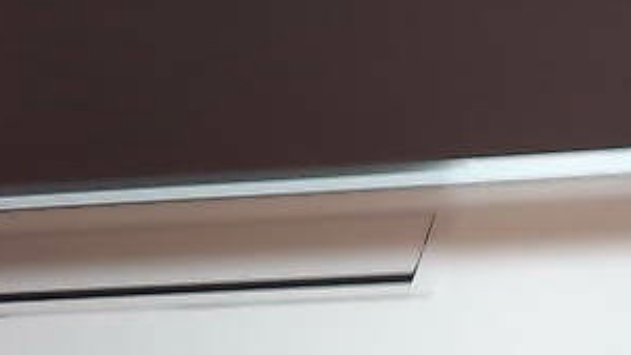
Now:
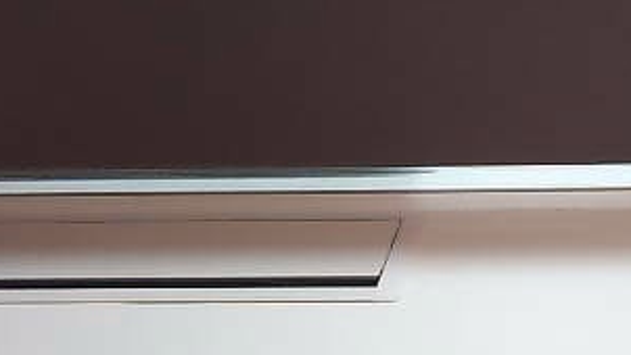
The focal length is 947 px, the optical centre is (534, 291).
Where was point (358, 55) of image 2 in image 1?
[383, 52]
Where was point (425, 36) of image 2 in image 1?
[448, 30]
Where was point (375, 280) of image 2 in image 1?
[409, 277]
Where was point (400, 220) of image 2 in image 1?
[433, 215]
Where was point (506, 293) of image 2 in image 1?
[540, 284]
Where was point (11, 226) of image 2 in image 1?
[53, 238]
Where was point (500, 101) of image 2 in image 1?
[527, 91]
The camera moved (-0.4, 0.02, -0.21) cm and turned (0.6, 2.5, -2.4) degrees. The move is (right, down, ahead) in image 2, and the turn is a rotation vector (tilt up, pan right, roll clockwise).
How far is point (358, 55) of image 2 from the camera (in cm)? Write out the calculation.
Same point in image 1: (383, 52)
Lens distortion: small
Corrected for the turn = (383, 52) rotated by (-0.6, -2.5, 2.4) degrees = (351, 54)
Disparity in x = 351 − 358 = -7 px, too small to triangulate
Depth by eye ≈ 58.8 cm
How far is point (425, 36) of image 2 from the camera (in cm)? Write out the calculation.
Same point in image 1: (448, 30)
Lens distortion: small
Corrected for the turn = (448, 30) rotated by (-0.6, -2.5, 2.4) degrees = (417, 35)
Disparity in x = 417 − 425 = -8 px, too small to triangulate
Depth by eye ≈ 58.0 cm
